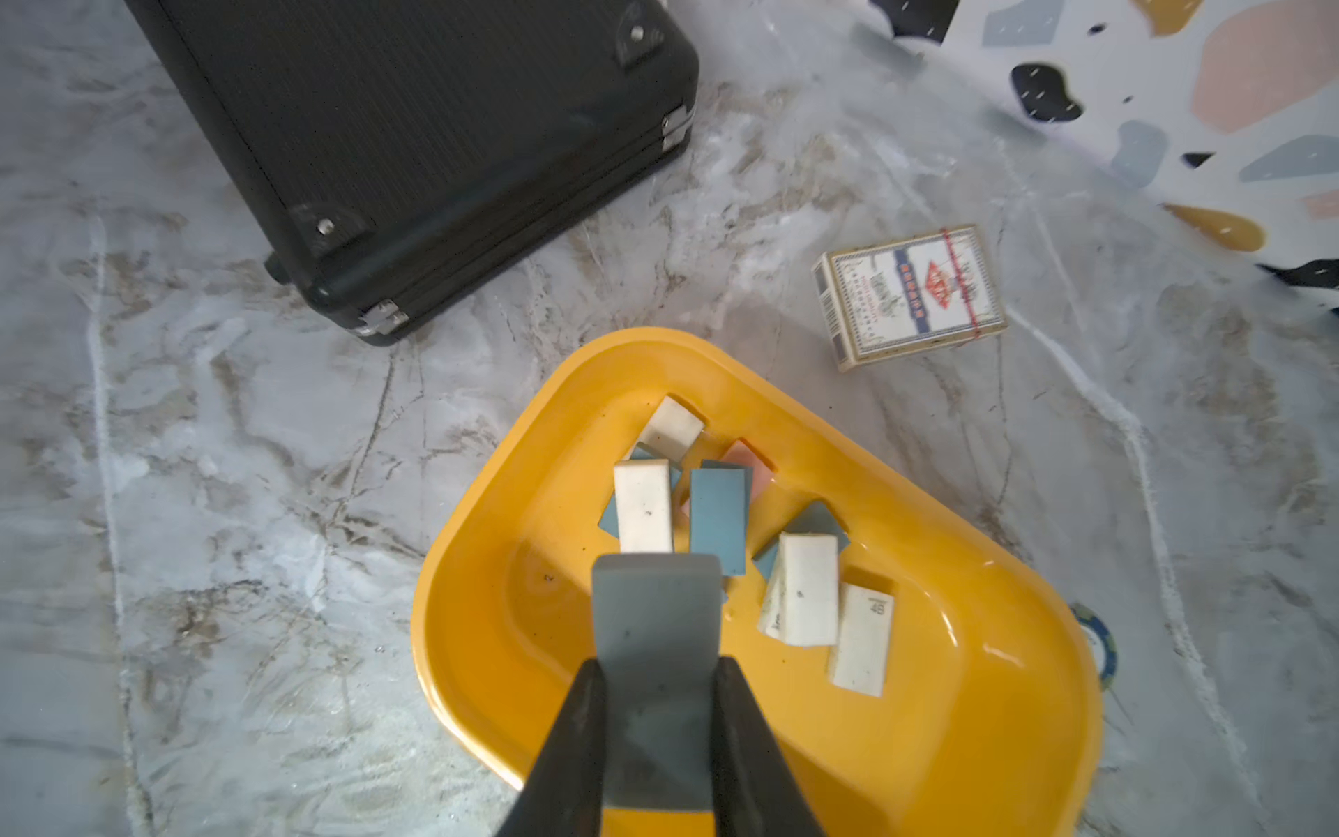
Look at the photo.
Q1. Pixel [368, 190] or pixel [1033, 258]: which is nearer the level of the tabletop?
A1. Pixel [1033, 258]

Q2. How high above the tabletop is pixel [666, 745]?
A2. 5.9 inches

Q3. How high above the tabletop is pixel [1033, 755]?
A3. 1.9 inches

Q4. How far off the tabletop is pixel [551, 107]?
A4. 2.4 inches

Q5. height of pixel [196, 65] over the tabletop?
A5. 2.2 inches

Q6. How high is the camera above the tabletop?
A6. 9.7 inches

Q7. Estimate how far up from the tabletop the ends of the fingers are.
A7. 5.7 inches

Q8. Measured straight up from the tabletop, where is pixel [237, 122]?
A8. 2.3 inches

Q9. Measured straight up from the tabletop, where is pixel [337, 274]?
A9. 2.4 inches

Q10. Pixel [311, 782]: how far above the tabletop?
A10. 0.0 inches

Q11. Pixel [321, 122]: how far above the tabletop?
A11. 2.4 inches

